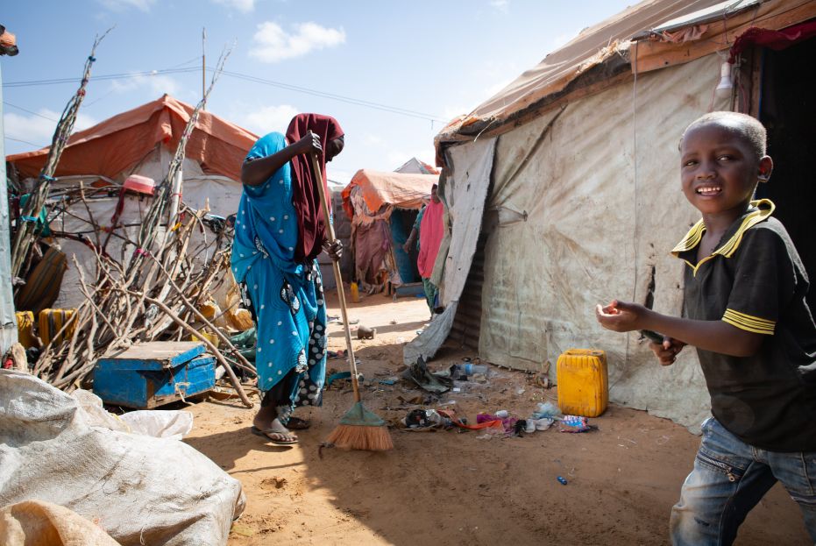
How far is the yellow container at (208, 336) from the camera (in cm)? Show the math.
Edge pixels: (183, 337), (219, 344)
Physical size ≈ 39.9 cm
Size in pixels = √((219 − 183)² + (344 − 337)²) = 37 px
Focal length ≈ 470 px
Distance = focal length × physical size ÷ size in pixels = 470 × 39.9 ÷ 37 = 506.8 cm
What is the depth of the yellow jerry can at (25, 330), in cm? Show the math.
Edge pixels: (24, 311), (28, 348)
Physical size ≈ 34.8 cm
Size in pixels = √((28 − 24)² + (348 − 311)²) = 37 px
Distance = focal length × physical size ÷ size in pixels = 470 × 34.8 ÷ 37 = 442.1 cm
